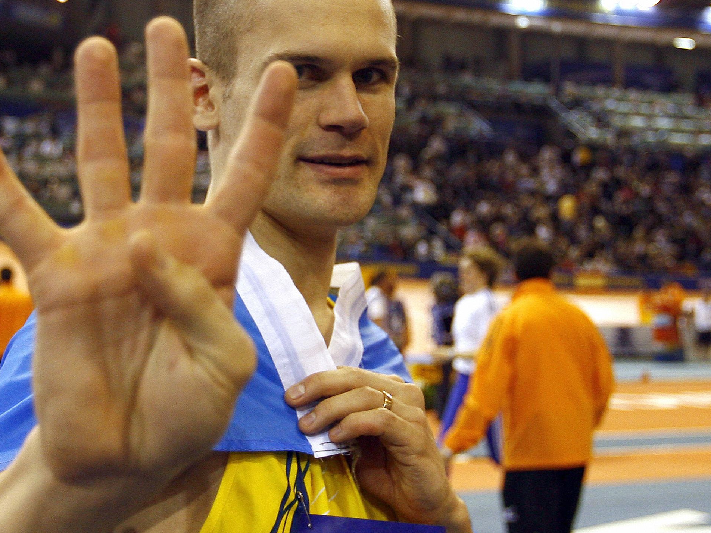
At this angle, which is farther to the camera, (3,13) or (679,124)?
(679,124)

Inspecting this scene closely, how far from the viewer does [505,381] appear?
15.4 ft

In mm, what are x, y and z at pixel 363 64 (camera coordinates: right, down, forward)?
(13, -360, 1469)

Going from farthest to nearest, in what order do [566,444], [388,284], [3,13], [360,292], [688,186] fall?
[688,186]
[3,13]
[388,284]
[566,444]
[360,292]

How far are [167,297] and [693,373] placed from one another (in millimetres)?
19976

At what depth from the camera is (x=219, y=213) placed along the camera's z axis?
3.08ft

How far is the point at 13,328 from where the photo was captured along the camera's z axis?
8.71 meters

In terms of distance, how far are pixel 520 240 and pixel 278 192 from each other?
378 cm

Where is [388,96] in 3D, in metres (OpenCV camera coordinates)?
(0.06, -0.32, 1.57)

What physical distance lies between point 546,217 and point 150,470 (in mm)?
29204

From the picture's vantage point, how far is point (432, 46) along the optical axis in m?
40.6

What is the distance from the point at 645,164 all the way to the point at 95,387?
123ft

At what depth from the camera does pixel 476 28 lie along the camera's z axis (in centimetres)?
4138

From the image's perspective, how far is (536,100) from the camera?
124 feet

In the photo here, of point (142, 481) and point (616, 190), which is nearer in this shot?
point (142, 481)

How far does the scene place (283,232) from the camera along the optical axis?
5.06ft

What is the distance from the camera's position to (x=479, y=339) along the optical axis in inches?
288

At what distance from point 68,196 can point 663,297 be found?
1582 cm

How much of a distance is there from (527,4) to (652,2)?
6164 mm

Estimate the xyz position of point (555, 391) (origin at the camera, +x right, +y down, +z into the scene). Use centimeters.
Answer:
(110, 69, 464)

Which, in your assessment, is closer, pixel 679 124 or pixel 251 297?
pixel 251 297

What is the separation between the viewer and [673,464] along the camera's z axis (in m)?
9.31

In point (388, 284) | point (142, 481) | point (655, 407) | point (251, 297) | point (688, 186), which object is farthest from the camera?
point (688, 186)
